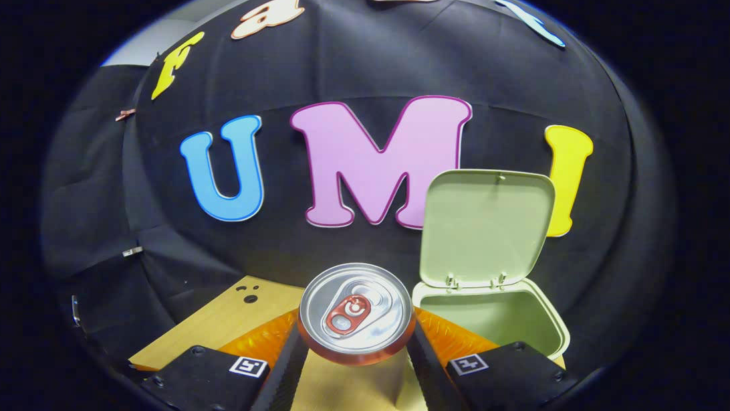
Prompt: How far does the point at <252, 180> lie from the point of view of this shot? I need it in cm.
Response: 47.1 cm.

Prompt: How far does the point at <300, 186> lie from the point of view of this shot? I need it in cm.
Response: 46.4 cm.

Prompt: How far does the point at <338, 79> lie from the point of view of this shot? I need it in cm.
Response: 35.4 cm.

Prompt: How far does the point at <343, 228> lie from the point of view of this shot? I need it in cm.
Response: 49.0 cm.

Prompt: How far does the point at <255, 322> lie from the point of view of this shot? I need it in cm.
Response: 51.1 cm.

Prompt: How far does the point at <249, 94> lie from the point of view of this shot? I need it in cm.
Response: 38.5 cm.

